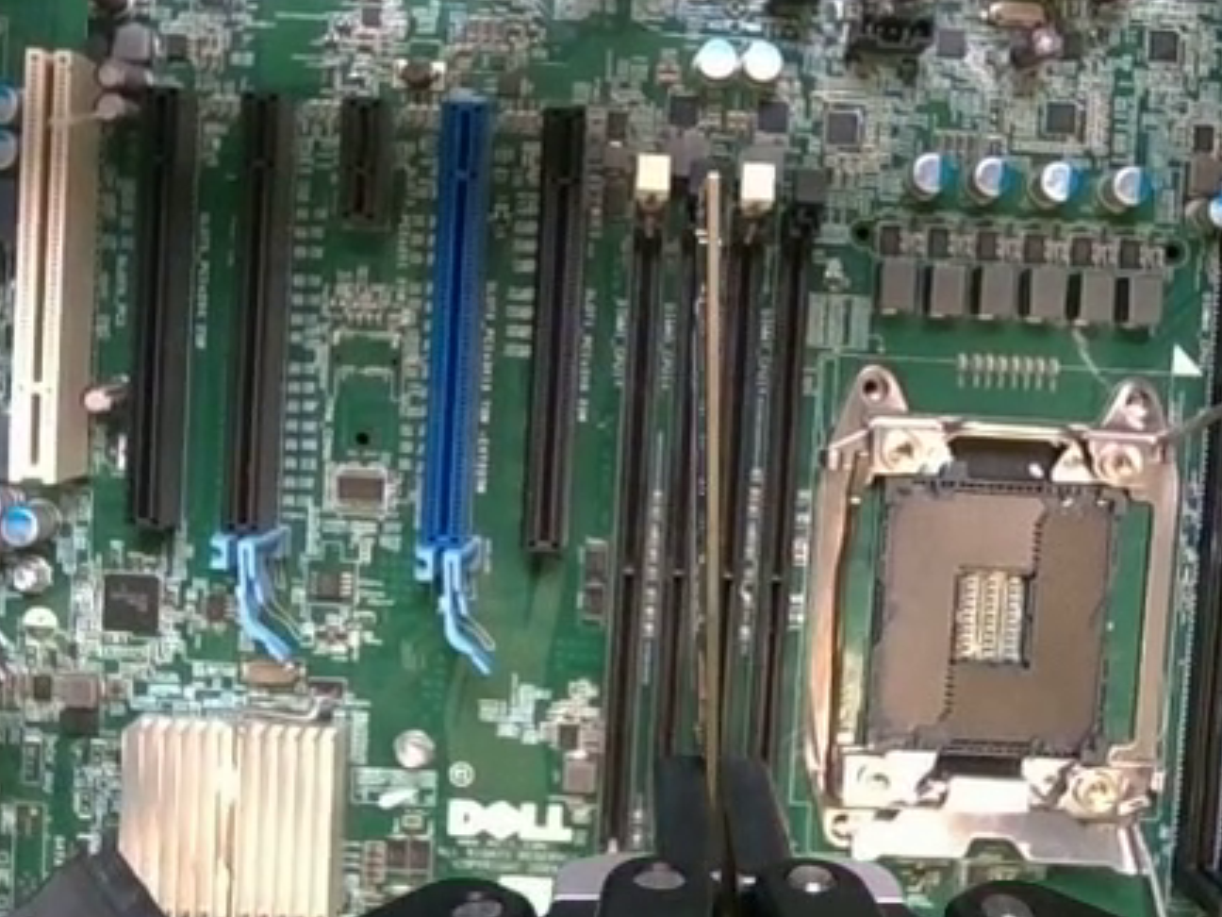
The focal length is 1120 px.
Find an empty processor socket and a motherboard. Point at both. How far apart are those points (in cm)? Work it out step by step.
Empty processor socket: at (988, 632), depth ~ 23.8 cm
Motherboard: at (377, 703), depth ~ 23.8 cm
Difference across the image ~ 13.2 cm
Depth difference = 23.8 - 23.8 = 0.0 cm
Straight-line distance = sqrt(difference across the image**2 + depth difference**2) = sqrt(13.2**2 + 0.0**2) = 13.2 cm
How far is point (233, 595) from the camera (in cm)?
23.7
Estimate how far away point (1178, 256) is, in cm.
23.6
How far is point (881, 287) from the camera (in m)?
0.231
